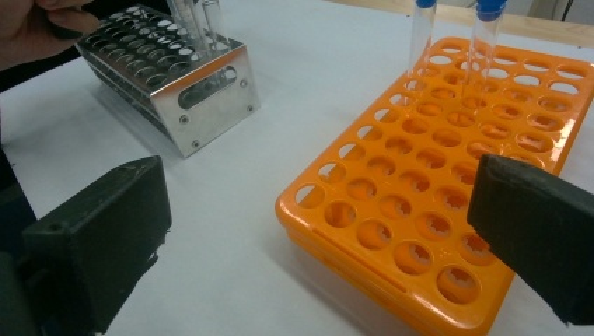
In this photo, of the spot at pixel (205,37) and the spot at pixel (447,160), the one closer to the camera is the spot at pixel (447,160).
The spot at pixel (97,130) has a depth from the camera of 0.354 m.
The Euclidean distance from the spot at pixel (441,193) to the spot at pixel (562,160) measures 0.077 m.
